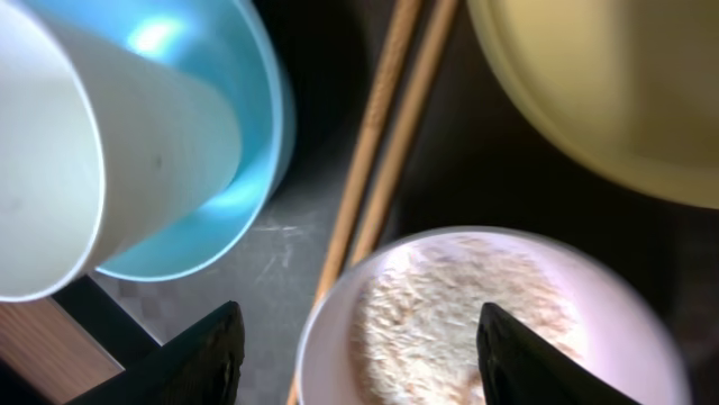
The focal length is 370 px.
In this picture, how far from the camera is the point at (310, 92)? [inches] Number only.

6.2

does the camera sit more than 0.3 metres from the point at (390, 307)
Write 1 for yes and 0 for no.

0

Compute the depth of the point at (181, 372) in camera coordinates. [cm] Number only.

6.4

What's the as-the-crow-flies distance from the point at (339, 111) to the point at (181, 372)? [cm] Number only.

11.9

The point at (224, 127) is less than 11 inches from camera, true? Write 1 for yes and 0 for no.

1

